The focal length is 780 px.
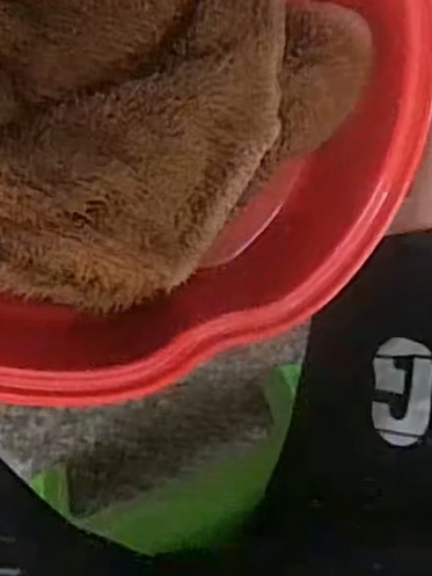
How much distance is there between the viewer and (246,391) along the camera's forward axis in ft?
2.269

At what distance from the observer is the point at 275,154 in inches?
8.73

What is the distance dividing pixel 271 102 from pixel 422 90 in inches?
1.93

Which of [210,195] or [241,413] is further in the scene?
[241,413]

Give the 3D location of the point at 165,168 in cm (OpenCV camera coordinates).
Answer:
(-1.3, -3.1, 20.1)

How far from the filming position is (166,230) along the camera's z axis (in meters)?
0.203

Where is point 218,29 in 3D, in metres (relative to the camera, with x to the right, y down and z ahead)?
(0.001, -0.076, 0.223)

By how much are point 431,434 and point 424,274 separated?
0.232 ft

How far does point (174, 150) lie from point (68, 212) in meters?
0.033

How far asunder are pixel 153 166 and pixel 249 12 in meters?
0.066

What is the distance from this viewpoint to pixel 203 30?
220 mm

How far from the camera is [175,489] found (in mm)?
578

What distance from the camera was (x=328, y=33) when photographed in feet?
0.755

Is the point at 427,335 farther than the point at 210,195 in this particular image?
Yes

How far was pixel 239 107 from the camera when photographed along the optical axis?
8.27 inches

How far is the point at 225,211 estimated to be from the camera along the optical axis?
211 millimetres

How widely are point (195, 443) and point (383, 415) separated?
1.176 ft

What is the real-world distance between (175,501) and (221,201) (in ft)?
1.324

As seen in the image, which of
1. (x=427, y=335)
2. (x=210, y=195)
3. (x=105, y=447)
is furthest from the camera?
(x=105, y=447)

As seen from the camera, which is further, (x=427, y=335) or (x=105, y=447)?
(x=105, y=447)

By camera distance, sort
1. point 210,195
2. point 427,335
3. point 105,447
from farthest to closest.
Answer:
point 105,447
point 427,335
point 210,195

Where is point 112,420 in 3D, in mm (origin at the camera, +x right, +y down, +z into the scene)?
(-89, 113, 686)

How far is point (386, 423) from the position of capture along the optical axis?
14.17 inches
